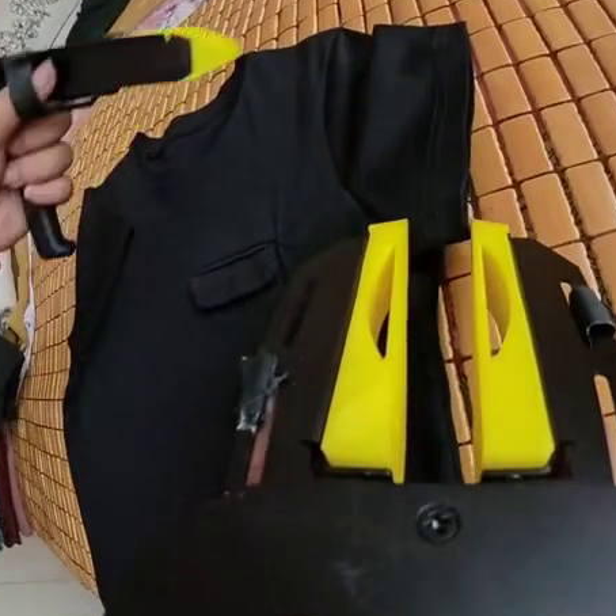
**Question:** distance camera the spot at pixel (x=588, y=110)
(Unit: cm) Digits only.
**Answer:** 18.7

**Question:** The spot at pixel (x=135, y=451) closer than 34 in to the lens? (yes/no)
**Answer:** yes

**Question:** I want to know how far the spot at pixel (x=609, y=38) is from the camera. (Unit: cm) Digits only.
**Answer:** 17.3

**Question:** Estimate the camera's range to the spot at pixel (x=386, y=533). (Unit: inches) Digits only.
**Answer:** 2.0

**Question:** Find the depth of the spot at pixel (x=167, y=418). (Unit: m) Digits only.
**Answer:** 0.403

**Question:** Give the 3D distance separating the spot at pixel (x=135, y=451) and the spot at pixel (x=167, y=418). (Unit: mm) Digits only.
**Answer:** 89

